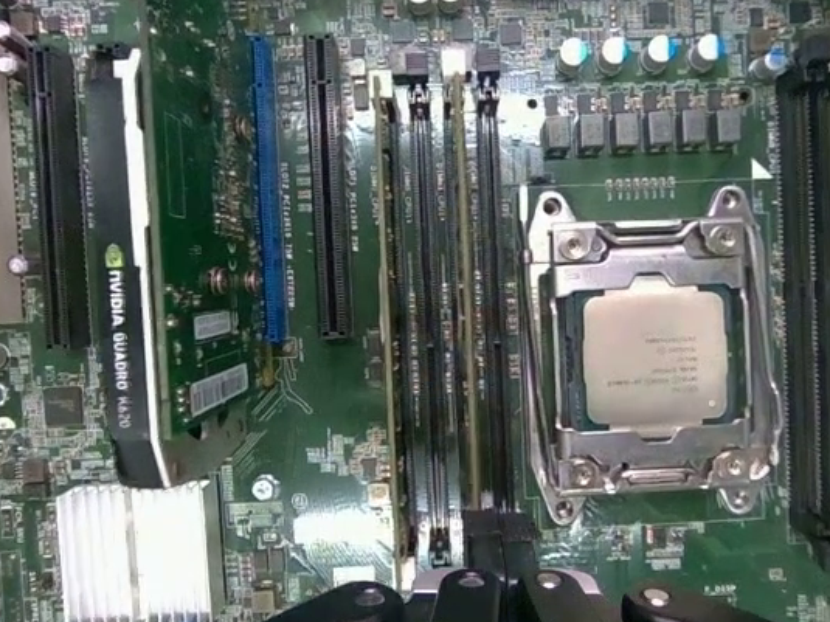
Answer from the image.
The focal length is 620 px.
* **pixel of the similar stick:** (387, 312)
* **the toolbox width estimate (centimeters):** not in this picture
